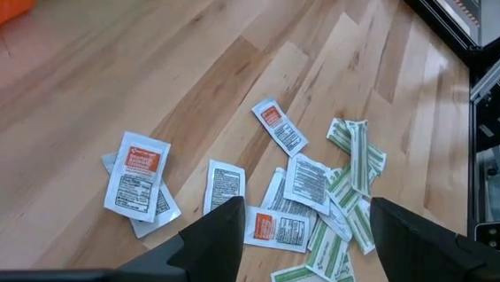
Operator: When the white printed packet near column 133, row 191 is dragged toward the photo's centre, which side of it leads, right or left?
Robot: right
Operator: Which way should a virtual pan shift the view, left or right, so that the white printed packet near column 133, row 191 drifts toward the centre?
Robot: left
